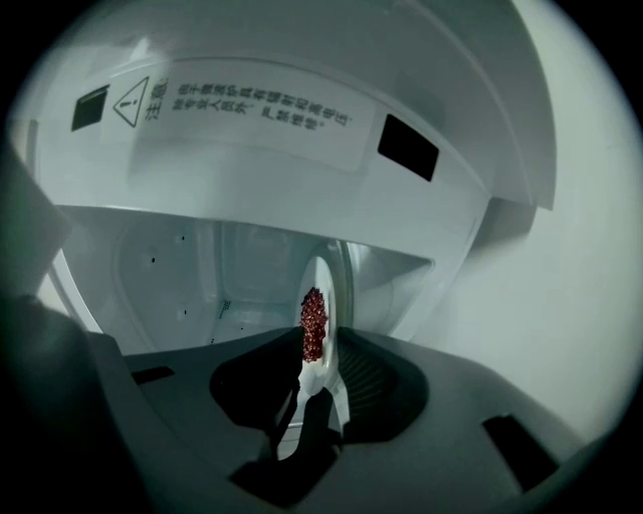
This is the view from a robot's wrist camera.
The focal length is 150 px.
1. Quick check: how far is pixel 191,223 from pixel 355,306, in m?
0.240 meters
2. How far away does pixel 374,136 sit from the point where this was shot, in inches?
1.3 inches
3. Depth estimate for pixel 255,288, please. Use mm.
339 millimeters
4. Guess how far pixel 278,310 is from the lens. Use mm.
359 millimeters
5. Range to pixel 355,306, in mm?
121 millimeters
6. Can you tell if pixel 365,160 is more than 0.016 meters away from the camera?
yes
